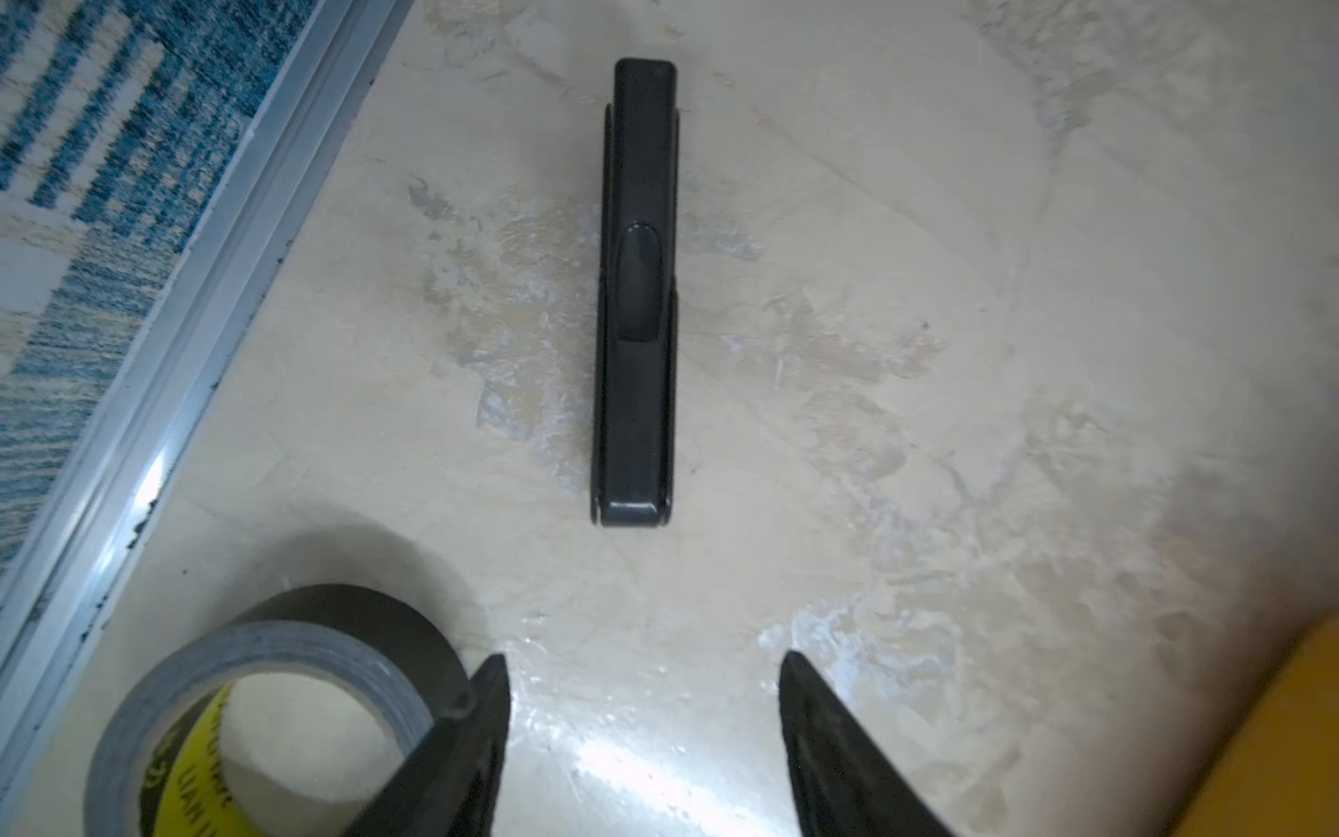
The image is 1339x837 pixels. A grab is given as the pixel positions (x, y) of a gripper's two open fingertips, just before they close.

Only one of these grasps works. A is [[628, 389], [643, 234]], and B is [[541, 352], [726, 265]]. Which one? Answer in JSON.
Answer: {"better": "B", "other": "too_narrow"}

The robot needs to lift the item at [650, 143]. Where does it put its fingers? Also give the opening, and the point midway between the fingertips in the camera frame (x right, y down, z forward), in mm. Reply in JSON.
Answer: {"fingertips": [[571, 311], [700, 315]], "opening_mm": 48, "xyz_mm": [-7, -33, 174]}

